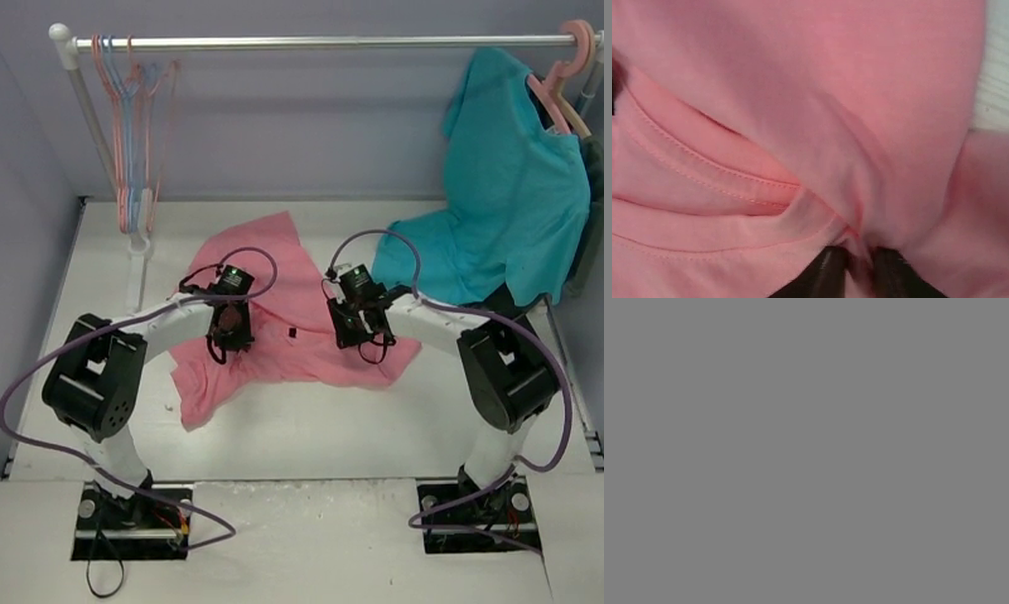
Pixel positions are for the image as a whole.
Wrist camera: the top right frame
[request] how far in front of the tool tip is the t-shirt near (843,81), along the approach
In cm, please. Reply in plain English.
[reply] The axial distance from the jaws to the t-shirt near (843,81) is 3.2 cm.
